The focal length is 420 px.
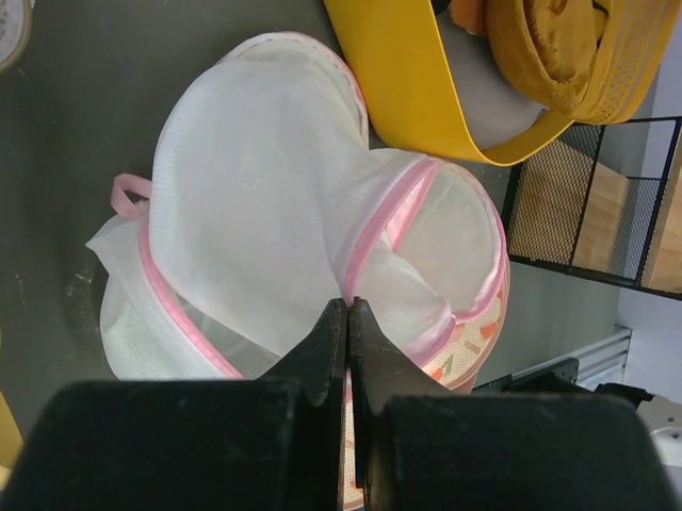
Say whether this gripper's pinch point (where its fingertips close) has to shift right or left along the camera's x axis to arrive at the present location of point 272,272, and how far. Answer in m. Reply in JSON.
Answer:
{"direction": "left", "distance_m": 0.031}

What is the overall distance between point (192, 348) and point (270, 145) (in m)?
0.105

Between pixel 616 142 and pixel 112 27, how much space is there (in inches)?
26.76

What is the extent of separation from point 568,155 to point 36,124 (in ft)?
1.821

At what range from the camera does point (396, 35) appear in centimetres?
26.8

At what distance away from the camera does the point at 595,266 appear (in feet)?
2.083

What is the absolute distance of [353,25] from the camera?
0.297 meters

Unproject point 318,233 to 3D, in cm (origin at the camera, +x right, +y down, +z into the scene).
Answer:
(-1.1, -0.9, 15.9)

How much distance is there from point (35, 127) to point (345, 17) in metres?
0.213

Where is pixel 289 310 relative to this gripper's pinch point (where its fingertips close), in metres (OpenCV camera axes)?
(-0.024, 0.003, 0.017)

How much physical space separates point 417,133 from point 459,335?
0.748 feet

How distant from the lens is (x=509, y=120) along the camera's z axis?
33.1 cm

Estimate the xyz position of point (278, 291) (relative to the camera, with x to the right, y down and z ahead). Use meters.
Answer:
(-0.028, 0.014, 0.169)

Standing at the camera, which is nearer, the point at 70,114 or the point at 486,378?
the point at 70,114

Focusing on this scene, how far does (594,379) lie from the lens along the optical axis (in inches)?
29.42

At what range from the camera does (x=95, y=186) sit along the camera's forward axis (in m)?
0.259

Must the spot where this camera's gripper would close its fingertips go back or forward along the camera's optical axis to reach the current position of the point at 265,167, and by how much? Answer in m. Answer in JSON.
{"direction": "forward", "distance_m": 0.027}

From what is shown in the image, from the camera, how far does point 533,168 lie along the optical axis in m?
0.499

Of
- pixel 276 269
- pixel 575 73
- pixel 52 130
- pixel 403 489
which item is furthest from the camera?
pixel 575 73

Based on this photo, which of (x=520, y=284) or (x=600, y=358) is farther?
(x=600, y=358)

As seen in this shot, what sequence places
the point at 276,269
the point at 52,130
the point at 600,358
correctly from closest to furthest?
the point at 276,269 → the point at 52,130 → the point at 600,358

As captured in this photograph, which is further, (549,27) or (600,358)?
(600,358)

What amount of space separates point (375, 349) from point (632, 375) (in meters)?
0.929

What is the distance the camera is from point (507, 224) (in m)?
0.498

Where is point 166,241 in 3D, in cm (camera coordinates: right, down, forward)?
(-8.4, -0.7, 19.3)

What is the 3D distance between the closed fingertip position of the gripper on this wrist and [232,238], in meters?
0.065

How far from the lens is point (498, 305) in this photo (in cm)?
45.6
